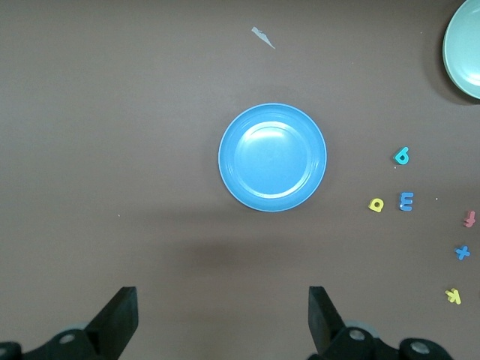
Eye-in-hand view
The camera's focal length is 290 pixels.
Question: Camera distance of the blue plate near (x=272, y=153)?
A: 0.80 m
B: 0.37 m
C: 0.54 m
Answer: C: 0.54 m

Question: which way to nudge the arm for the blue plate near (x=272, y=153), left or right
A: right
B: left
Answer: A: right

Question: Point the gripper at the blue plate near (x=272, y=153): going by the camera picture, up or down?
A: up
B: down
Answer: A: up

